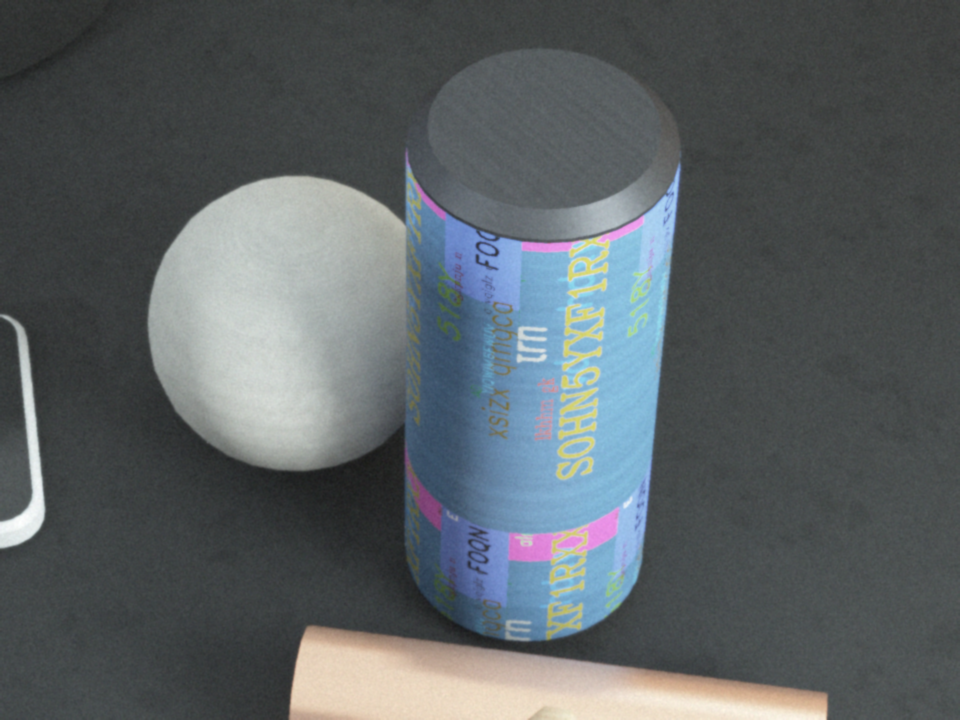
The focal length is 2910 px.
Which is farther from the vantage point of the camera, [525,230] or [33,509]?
[33,509]

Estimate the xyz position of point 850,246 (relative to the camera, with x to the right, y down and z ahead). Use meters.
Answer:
(0.093, -0.028, 0.728)

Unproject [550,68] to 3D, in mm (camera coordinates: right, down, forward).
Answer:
(14, -57, 571)

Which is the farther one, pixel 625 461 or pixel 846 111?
pixel 846 111

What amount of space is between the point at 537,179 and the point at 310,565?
14.2 cm

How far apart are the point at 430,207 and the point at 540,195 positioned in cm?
2.2

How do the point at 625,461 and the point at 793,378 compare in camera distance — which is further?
the point at 793,378

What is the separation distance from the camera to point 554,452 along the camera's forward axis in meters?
0.591

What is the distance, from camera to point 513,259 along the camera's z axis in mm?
550

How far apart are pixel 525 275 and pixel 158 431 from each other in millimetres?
158

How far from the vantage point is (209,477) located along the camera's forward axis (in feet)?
2.211

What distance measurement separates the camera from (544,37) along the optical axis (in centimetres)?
77.9

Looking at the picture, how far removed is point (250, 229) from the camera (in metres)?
0.636

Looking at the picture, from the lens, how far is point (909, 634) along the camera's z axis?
64.7cm

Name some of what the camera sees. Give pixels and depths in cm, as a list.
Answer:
- can [534, 338]: 56.5 cm

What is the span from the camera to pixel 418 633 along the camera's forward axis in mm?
645

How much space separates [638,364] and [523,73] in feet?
0.208

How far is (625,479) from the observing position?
611mm
